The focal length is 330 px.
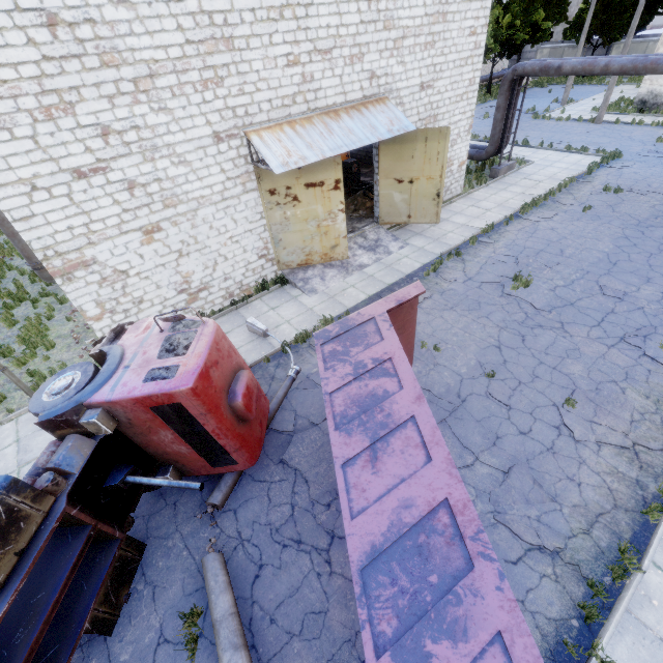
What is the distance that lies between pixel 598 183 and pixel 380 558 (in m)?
22.2

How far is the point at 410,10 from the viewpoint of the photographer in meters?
11.6

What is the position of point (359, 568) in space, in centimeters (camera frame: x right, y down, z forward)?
(29, 241, 337)

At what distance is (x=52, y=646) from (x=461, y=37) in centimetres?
2105

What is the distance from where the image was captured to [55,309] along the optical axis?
13727mm

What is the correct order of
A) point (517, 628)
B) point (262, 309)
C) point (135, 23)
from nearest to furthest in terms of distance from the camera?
point (517, 628), point (135, 23), point (262, 309)

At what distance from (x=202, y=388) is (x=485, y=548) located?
4588mm

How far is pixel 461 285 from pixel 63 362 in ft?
45.3

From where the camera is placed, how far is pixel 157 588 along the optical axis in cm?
608

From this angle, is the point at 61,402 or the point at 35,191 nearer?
the point at 61,402

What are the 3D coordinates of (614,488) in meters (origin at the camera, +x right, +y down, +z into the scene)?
(5.60, 3.10, 6.55)

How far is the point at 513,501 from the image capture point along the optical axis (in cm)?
654

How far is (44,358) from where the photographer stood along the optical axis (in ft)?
36.7

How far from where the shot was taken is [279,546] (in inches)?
252

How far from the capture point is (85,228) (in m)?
8.83

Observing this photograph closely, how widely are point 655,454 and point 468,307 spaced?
5.81 meters

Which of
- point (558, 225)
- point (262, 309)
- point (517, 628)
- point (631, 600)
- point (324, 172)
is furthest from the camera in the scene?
point (558, 225)

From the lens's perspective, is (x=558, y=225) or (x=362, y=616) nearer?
(x=362, y=616)

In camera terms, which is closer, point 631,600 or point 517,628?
point 517,628

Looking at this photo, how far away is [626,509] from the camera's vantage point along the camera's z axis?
20.6 ft

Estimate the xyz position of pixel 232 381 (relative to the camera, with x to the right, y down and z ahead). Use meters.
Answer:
(-1.97, 1.00, 6.61)

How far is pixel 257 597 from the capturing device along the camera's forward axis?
230 inches

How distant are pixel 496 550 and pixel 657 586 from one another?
241 cm
